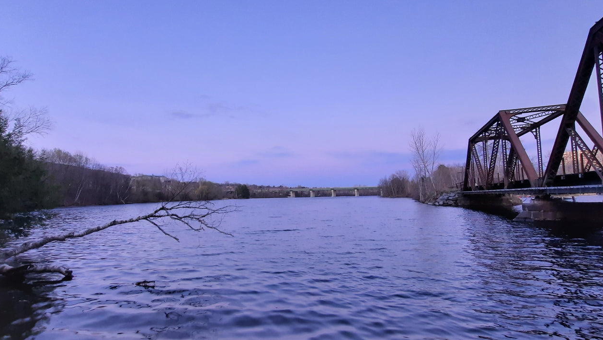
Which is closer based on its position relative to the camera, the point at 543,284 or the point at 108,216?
the point at 543,284

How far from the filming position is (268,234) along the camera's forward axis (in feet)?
80.2

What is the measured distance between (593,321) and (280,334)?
6.39 metres

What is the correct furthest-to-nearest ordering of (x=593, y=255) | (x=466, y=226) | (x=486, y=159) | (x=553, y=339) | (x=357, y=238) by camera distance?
(x=486, y=159) > (x=466, y=226) > (x=357, y=238) > (x=593, y=255) > (x=553, y=339)

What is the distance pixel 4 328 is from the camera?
22.3 ft

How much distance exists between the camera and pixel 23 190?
13974 mm

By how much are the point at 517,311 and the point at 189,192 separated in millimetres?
11402

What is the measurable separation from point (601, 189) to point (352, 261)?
14.2 meters

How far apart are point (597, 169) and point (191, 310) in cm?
2121

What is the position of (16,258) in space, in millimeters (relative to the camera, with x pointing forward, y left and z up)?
(11243, 9789, -3041)

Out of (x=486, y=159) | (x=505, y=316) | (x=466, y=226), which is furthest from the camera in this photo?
(x=486, y=159)

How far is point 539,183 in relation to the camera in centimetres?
2682

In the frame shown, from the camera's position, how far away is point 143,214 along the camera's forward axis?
4853 centimetres

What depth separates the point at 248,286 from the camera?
33.2 ft

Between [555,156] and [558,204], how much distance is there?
6.02 meters

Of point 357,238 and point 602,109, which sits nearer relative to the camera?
point 602,109

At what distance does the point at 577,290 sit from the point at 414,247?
8428mm

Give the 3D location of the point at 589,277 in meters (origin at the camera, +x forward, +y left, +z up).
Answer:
(10.42, -8.82, -3.31)

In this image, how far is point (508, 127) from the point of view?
31743 mm

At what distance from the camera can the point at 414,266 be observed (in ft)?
41.5

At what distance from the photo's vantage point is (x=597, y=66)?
16695mm

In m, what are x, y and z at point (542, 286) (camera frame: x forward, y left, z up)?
(9.59, -6.82, -3.30)

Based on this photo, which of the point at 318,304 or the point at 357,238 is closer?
the point at 318,304
